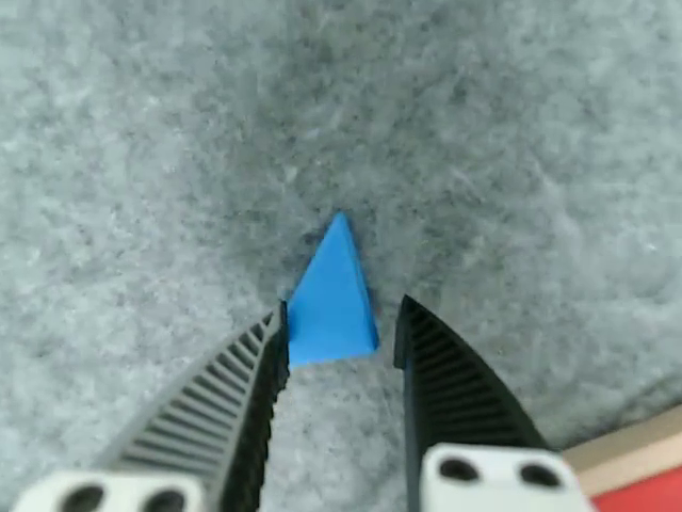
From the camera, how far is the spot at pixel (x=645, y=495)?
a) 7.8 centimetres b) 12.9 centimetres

b)

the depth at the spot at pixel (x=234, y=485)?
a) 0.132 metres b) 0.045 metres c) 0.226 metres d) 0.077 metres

d)

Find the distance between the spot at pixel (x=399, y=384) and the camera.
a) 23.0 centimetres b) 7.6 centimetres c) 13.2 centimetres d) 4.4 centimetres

c)

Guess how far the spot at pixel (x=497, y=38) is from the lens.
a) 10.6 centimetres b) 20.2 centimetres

a)

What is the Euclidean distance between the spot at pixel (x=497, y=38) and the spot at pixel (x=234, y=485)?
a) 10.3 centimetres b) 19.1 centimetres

a)

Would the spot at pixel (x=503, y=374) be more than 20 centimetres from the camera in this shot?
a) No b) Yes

a)

